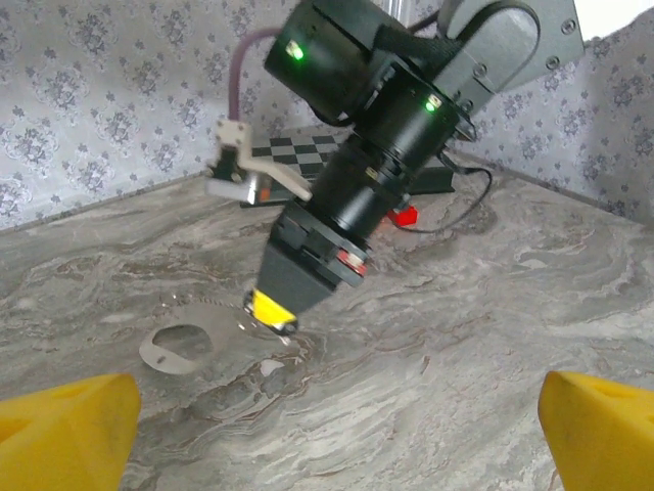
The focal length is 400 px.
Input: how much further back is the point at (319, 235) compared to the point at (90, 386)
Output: 16.5 centimeters
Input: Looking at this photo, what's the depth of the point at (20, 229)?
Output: 56.2 centimeters
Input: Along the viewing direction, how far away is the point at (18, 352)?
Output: 38.3 centimeters
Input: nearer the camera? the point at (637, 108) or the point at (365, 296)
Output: the point at (365, 296)
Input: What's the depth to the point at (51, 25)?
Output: 50.8 centimeters
